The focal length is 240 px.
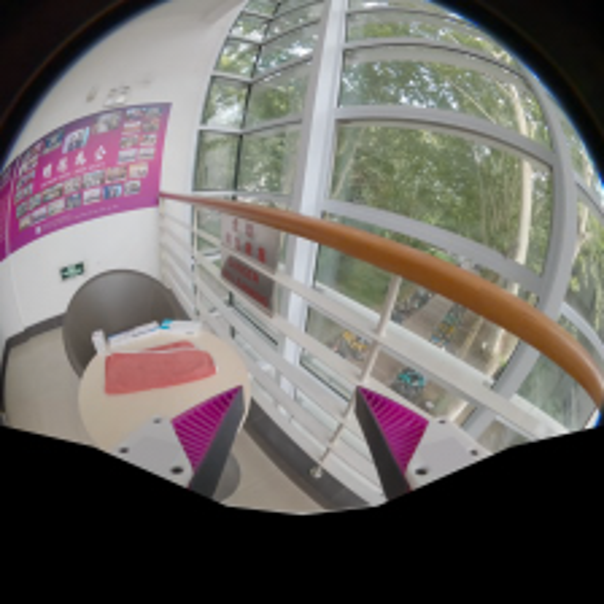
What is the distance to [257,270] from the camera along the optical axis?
0.806 metres

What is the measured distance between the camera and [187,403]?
1.775 ft

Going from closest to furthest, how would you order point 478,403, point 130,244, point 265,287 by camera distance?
point 478,403
point 265,287
point 130,244

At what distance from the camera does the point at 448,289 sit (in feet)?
1.115

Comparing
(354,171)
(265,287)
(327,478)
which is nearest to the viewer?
(265,287)

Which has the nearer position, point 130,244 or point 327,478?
point 327,478

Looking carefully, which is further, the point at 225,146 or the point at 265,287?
the point at 225,146

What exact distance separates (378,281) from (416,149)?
1.027 meters

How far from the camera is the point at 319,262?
2.077 m

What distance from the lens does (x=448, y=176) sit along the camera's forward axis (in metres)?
1.076

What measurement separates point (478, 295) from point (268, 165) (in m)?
2.462

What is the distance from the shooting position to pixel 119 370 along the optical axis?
21.29 inches

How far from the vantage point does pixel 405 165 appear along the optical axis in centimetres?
124.5

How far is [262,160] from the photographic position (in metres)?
2.230

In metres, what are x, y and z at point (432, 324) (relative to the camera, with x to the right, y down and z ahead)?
(0.911, 0.166, 1.468)

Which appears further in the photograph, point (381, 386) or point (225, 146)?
point (225, 146)

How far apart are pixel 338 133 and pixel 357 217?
0.715m

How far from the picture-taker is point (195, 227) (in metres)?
1.233

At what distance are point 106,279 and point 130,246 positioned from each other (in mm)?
1203

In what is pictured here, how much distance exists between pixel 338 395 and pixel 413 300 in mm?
1250

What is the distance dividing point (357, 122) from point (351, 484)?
219.2 cm

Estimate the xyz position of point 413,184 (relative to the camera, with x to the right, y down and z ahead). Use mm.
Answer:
(716, -748, 1259)

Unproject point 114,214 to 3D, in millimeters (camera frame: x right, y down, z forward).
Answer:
(-1902, -879, 1672)
